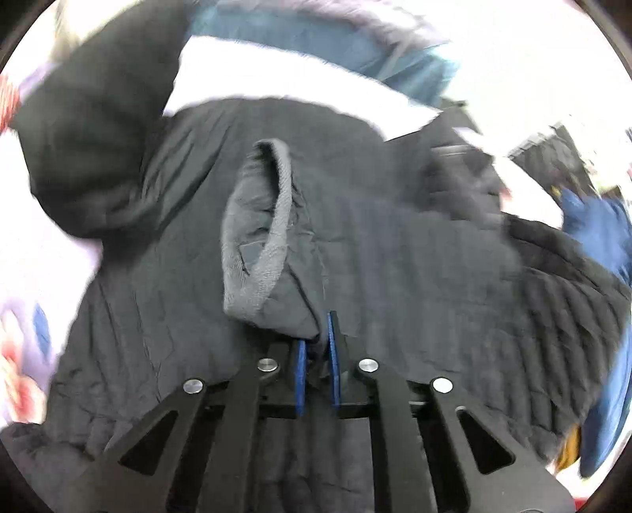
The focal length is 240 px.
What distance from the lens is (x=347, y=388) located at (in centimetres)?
6.8

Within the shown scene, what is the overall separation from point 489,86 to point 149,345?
1.43m

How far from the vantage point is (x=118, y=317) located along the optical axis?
0.10 m

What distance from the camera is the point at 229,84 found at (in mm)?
230

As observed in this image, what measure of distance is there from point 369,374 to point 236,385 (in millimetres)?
42

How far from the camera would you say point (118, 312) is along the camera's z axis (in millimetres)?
101

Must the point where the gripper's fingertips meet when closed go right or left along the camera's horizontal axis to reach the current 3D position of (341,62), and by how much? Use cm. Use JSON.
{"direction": "right", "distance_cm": 7.5}

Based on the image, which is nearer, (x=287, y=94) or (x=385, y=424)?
(x=385, y=424)

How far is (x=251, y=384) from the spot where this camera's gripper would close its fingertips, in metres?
0.07

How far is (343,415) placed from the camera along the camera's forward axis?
65 millimetres

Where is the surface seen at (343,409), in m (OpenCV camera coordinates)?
(0.008, 0.046, 0.063)

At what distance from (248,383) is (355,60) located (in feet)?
2.52

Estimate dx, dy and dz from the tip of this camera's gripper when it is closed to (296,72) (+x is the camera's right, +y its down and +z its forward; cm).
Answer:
(-2.8, -29.7, 13.7)

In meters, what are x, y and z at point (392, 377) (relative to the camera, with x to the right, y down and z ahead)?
(0.025, 0.038, 0.069)

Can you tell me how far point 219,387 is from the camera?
6.8cm

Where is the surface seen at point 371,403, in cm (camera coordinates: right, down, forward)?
(1.7, 4.4, 6.3)

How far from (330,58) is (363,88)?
0.45m

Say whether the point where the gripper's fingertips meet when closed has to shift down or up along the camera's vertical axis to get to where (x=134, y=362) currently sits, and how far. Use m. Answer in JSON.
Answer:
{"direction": "down", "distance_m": 0.026}

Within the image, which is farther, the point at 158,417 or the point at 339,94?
the point at 339,94

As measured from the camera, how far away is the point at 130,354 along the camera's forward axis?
0.346 ft

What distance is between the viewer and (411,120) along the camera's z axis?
27.8cm

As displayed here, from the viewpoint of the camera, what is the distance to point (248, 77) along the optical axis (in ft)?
0.79

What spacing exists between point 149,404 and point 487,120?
1485 mm

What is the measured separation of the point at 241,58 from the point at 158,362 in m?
0.38

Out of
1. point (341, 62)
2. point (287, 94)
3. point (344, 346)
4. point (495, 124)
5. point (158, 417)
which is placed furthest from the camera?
point (495, 124)

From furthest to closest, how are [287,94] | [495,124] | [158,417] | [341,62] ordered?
[495,124]
[341,62]
[287,94]
[158,417]

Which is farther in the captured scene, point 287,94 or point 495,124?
point 495,124
